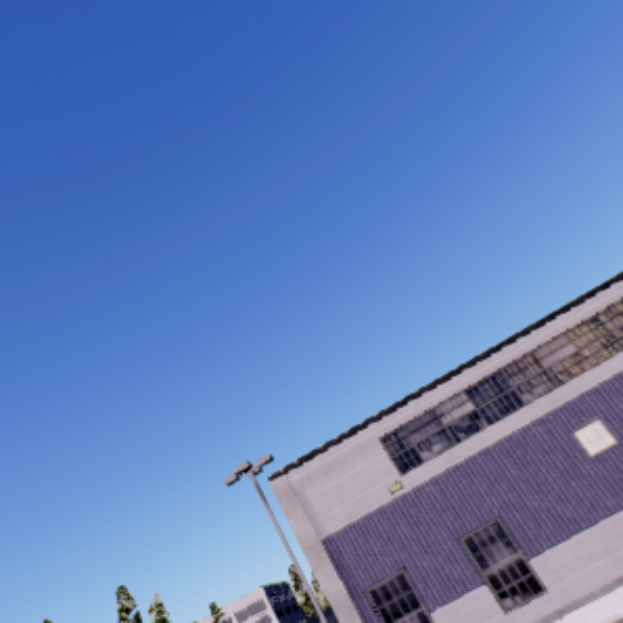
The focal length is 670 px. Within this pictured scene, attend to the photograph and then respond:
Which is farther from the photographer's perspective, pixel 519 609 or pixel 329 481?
pixel 329 481

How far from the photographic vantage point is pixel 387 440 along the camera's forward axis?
2435 centimetres

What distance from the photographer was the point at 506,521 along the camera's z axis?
895 inches

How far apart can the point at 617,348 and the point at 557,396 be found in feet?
8.48

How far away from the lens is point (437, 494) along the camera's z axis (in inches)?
919

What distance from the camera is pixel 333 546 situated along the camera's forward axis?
2338 cm

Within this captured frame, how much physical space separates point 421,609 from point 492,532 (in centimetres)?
338

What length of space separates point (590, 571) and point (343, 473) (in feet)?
25.9

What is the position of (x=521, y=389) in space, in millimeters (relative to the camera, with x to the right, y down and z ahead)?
(6882, 2691, 24119)

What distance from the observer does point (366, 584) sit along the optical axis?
22.8 m

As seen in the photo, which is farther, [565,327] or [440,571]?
[565,327]

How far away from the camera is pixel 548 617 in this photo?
21.7 metres

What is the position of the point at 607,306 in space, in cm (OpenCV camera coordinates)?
(973, -16, 2437)

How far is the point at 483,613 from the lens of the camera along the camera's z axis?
866 inches

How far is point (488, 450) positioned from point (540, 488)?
188 cm

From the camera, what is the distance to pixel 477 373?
24411mm

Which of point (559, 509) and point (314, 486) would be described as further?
point (314, 486)

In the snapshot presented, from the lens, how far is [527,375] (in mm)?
24239

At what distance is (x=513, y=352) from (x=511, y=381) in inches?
40.0

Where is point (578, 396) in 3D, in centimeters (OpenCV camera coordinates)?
(849, 281, 2360)

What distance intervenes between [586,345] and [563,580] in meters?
7.56
